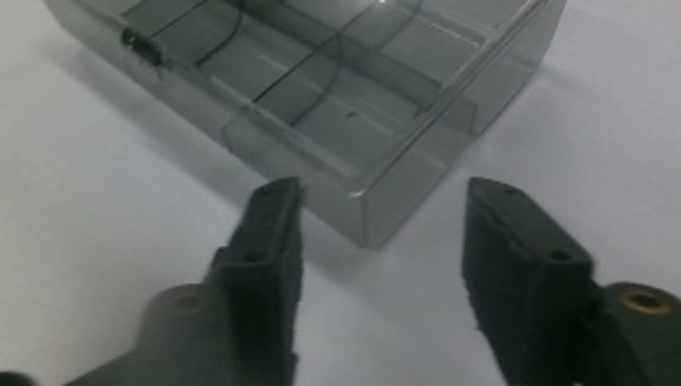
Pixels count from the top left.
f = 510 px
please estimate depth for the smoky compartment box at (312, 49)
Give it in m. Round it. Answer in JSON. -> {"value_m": 0.22}
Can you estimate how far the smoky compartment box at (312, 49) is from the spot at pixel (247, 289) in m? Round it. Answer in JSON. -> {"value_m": 0.17}
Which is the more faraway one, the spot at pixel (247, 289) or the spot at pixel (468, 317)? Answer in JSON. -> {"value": "spot at pixel (468, 317)"}
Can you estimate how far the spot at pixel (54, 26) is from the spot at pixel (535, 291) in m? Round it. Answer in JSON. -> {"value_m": 0.26}
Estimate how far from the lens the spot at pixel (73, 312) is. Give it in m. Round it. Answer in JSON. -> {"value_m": 0.16}
